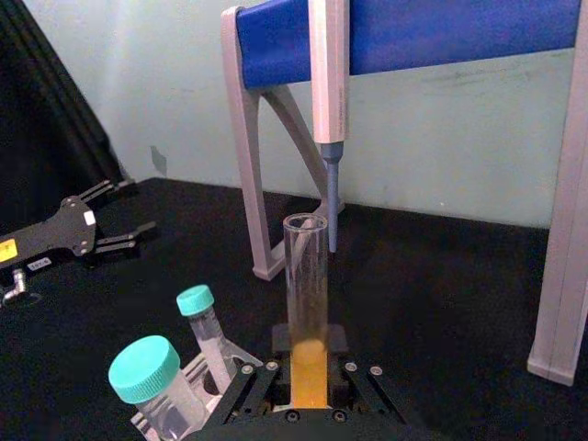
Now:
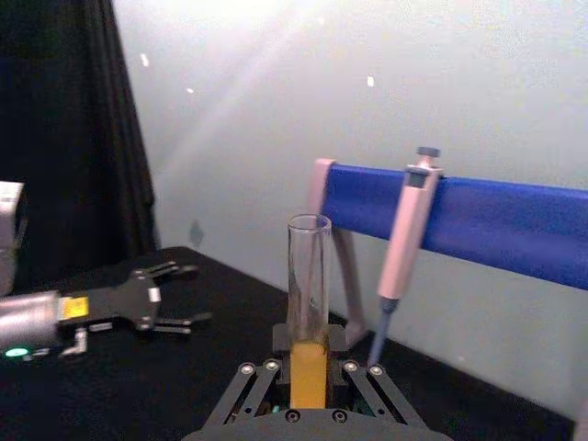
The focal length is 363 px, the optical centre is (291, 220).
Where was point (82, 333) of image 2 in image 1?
[19, 275]
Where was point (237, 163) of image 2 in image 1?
[165, 64]
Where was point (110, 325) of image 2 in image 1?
[48, 259]
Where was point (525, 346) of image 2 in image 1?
[505, 169]
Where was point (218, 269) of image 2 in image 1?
[188, 188]
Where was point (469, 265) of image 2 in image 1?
[431, 95]
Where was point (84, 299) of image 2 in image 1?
[12, 241]
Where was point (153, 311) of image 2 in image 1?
[91, 234]
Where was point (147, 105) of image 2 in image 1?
[53, 28]
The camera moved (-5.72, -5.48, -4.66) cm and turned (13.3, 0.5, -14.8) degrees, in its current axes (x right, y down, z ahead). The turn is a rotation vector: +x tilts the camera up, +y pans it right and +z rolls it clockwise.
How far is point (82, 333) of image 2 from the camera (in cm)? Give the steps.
In image 1: (19, 275)
Lens distortion: small
With the camera's turn undone = (19, 275) rotated by (-13.3, -0.5, 14.8) degrees = (-14, 288)
Shift in x = -14 − 82 = -96 px
Pixels from centre = -14 − 291 = -305 px
Depth = (focal length × move right − pixels from centre × move ahead) / shift = (363 × (-5.72) − (-305) × (-4.66)) / (-96) = (-2076.36 − 1421.3) / (-96) = -3497.66 / (-96) = 36.4 cm
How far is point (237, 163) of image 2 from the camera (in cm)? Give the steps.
In image 1: (165, 64)
Lens distortion: small
With the camera's turn undone = (165, 64) rotated by (-13.3, -0.5, 14.8) degrees = (202, 131)
Shift in x = 202 − 237 = -35 px
Pixels from centre = 202 − 291 = -89 px
Depth = (focal length × move right − pixels from centre × move ahead) / shift = (363 × (-5.72) − (-89) × (-4.66)) / (-35) = (-2076.36 − 414.74) / (-35) = -2491.1 / (-35) = 71.2 cm
